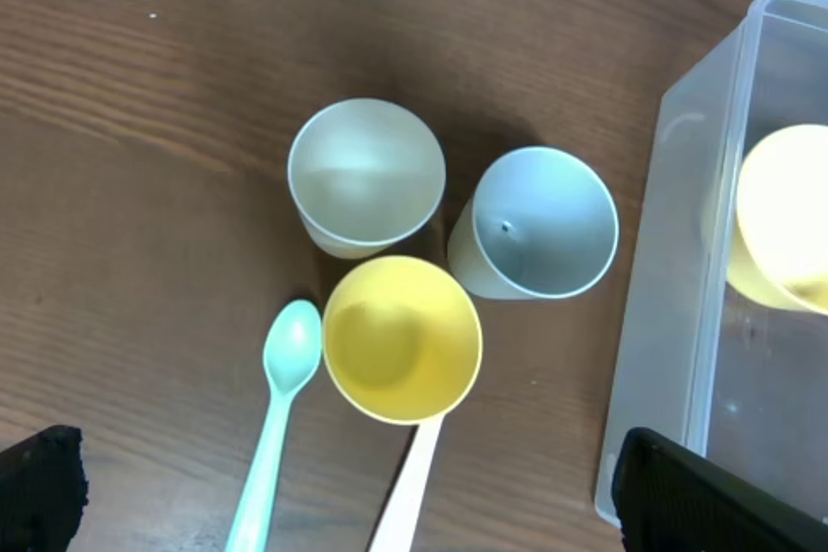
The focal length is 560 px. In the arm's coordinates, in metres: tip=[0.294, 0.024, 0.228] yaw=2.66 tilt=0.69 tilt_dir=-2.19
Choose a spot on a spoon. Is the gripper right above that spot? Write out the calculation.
Spoon: pixel (294, 343)
Spot straight below the gripper: (293, 411)
Offset right in the picture ≈ -0.001 m
Offset up in the picture ≈ 0.038 m
Picture right, in the arm's axes = (cos(yaw), sin(yaw)) = (cos(2.66), sin(2.66)) = (-0.886, 0.463)
Picture up, in the arm's axes = (-sin(yaw), cos(yaw)) = (-0.463, -0.886)
Move = offset right · picture right + offset up · picture up = -0.001 · (-0.886, 0.463) + 0.038 · (-0.463, -0.886) = (-0.017, -0.034) m
Target = tip + move = (0.294, 0.024) + (-0.017, -0.034) = (0.277, -0.010) m
Length of the move = √((-0.017)² + (-0.034)²) = 0.038 m
Lined up (within 0.02 m)? 0.038 ≥ 0.02, so no
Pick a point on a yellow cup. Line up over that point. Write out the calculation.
Yellow cup: pixel (808, 252)
Spot straight below the gripper: (293, 411)
Offset right in the picture ≈ 0.320 m
Offset up in the picture ≈ 0.097 m
Picture right, in the arm's axes = (cos(yaw), sin(yaw)) = (cos(2.66), sin(2.66)) = (-0.886, 0.463)
Picture up, in the arm's axes = (-sin(yaw), cos(yaw)) = (-0.463, -0.886)
Move = offset right · picture right + offset up · picture up = 0.320 · (-0.886, 0.463) + 0.097 · (-0.463, -0.886) = (-0.328, 0.062) m
Target = tip + move = (0.294, 0.024) + (-0.328, 0.062) = (-0.034, 0.086) m
Length of the move = √((-0.328)² + 0.062²) = 0.334 m
Lined up before the move (within 0.02 m)? 0.334 ≥ 0.02, so no
